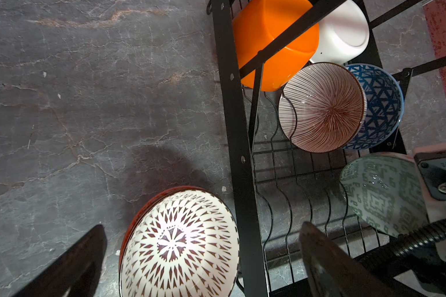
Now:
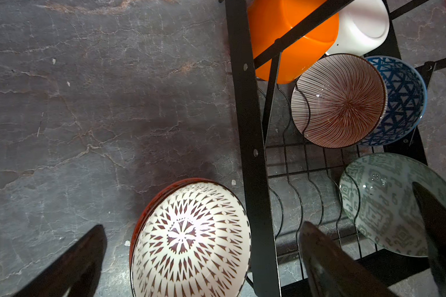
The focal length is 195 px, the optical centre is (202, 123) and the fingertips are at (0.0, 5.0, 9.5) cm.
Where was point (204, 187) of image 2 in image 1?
[192, 195]
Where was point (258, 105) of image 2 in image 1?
[244, 113]
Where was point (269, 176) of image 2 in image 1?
[258, 182]
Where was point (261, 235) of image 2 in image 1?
[250, 240]
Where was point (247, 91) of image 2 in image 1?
[234, 100]
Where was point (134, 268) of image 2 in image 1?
[122, 277]
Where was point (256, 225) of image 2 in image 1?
[245, 231]
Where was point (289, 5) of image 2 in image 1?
[270, 18]
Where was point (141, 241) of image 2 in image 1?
[130, 250]
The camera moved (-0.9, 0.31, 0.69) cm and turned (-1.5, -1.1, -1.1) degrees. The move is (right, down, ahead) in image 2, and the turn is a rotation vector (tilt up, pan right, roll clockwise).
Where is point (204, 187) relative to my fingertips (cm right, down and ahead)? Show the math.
Match in image 1: (192, 195)
Lens distortion: small
Corrected for the turn = (192, 195) rotated by (1.5, 1.1, 1.1) degrees = (195, 189)
Disparity in x = 195 − 204 = -9 px, too small to triangulate
Depth by eye ≈ 19.1 cm
Right of the camera ≈ 0.1 cm
Down from the camera ≈ 5.9 cm
From the fingertips = (right, down, depth) − fingertips = (0.1, 5.9, 19.1) − (0.0, 5.0, 9.5) = (0.1, 0.9, 9.6) cm
If I closed now, would that point be between the fingertips? no
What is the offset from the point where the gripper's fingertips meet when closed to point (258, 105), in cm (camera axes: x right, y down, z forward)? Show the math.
Match in image 1: (244, 113)
Lens distortion: small
Corrected for the turn = (244, 113) rotated by (1.5, 1.1, 1.1) degrees = (248, 109)
Disparity in x = 248 − 258 = -10 px
Pixels from centre = 248 − 202 = 46 px
Depth = (focal length × move right − pixels from centre × move ahead) / disparity = (195 × (-0.9) − 46 × 0.69) / (-10) = (-175.5 − 31.74) / (-10) = -207.24 / (-10) = 20.7 cm
Right of the camera = (x − centre x) × depth / focal length = (258 − 202) × 20.7 / 195 = 5.9 cm
Down from the camera = (y − centre y) × depth / focal length = (105 − 123) × 20.7 / 195 = -1.9 cm
From the fingertips = (right, down, depth) − fingertips = (5.9, -1.9, 20.7) − (0.0, 5.0, 9.5) = (5.9, -6.9, 11.2) cm
If I closed now, would that point be between the fingertips? no
